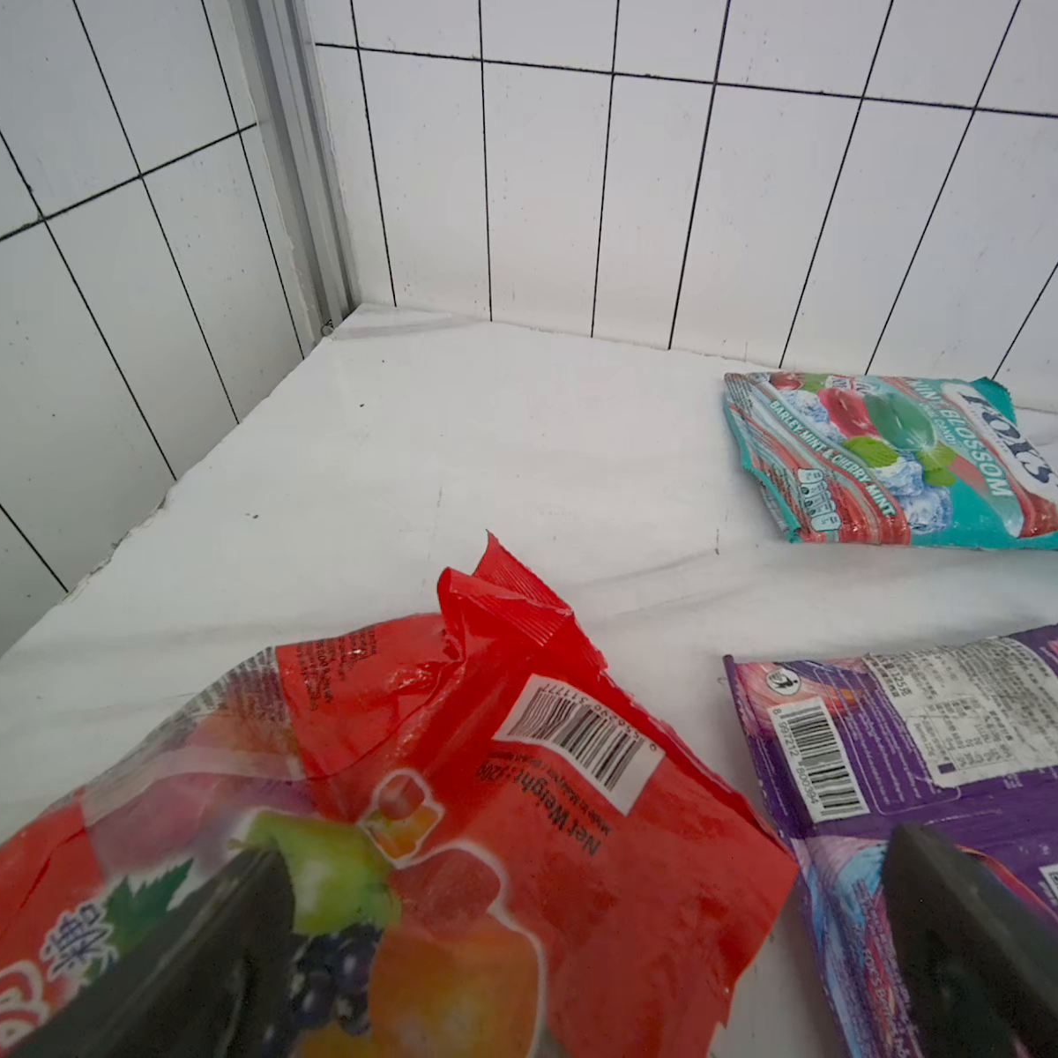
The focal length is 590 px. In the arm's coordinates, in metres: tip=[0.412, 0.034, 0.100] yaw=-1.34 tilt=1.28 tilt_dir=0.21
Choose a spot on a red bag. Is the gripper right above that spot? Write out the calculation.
Red bag: pixel (543, 883)
Going straight down, the gripper lands at: (543, 933)
Gap right in the picture ≈ 0.000 m
Gap up in the picture ≈ 0.009 m
Picture right, in the arm's axes = (cos(yaw), sin(yaw)) = (cos(-1.34), sin(-1.34)) = (0.229, -0.973)
Picture up, in the arm's axes = (-sin(yaw), cos(yaw)) = (0.973, 0.229)
Move = gap right · picture right + gap up · picture up = 0.000 · (0.229, -0.973) + 0.009 · (0.973, 0.229) = (0.009, 0.002) m
New position = tip + move = (0.412, 0.034) + (0.009, 0.002) = (0.421, 0.036) m
Length of the move = √(0.009² + 0.002²) = 0.009 m
Lined up (within 0.02 m)? 0.009 < 0.02, so yes
